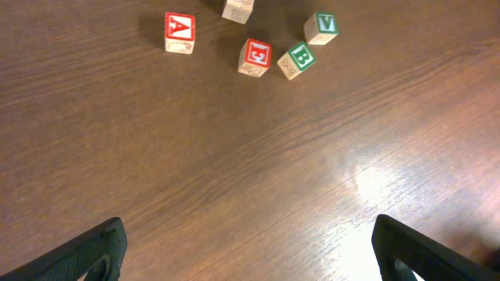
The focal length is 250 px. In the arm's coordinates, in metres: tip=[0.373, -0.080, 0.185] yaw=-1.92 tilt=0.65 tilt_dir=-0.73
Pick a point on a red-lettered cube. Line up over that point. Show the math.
Red-lettered cube: at (180, 23)
Where the gripper would land: (201, 195)
Offset right in the picture ≈ -0.031 m
Offset up in the picture ≈ 0.179 m
Picture right, in the arm's axes = (cos(yaw), sin(yaw)) = (cos(-1.92), sin(-1.92)) = (-0.342, -0.940)
Picture up, in the arm's axes = (-sin(yaw), cos(yaw)) = (0.940, -0.342)
Move = offset right × picture right + offset up × picture up = -0.031 × (-0.342, -0.940) + 0.179 × (0.940, -0.342) = (0.179, -0.032) m
Goal = tip + move = (0.373, -0.080) + (0.179, -0.032) = (0.552, -0.112) m
Distance to move = √(0.179² + (-0.032)²) = 0.182 m
Lined up before the move (within 0.02 m)? 0.182 ≥ 0.02, so no
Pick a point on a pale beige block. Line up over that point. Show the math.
Pale beige block: at (287, 65)
Where the gripper would land: (201, 195)
Offset right in the picture ≈ 0.099 m
Offset up in the picture ≈ 0.157 m
Picture right, in the arm's axes = (cos(yaw), sin(yaw)) = (cos(-1.92), sin(-1.92)) = (-0.342, -0.940)
Picture up, in the arm's axes = (-sin(yaw), cos(yaw)) = (0.940, -0.342)
Move = offset right × picture right + offset up × picture up = 0.099 × (-0.342, -0.940) + 0.157 × (0.940, -0.342) = (0.114, -0.147) m
Goal = tip + move = (0.373, -0.080) + (0.114, -0.147) = (0.487, -0.227) m
Distance to move = √(0.114² + (-0.147)²) = 0.186 m
Lined up before the move (within 0.02 m)? 0.186 ≥ 0.02, so no
